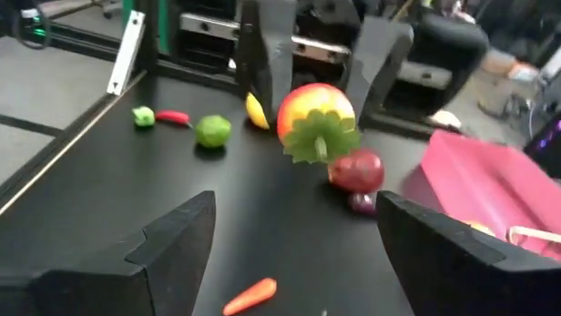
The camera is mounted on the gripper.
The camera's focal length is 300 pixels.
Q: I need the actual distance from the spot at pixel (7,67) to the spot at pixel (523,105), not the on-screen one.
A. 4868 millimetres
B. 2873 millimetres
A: A.
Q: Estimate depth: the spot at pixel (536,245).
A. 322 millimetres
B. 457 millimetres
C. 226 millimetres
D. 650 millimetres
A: B.
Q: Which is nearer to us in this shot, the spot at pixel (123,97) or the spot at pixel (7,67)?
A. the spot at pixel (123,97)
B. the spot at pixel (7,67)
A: A.
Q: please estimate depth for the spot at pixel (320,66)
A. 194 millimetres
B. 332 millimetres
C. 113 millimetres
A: A.
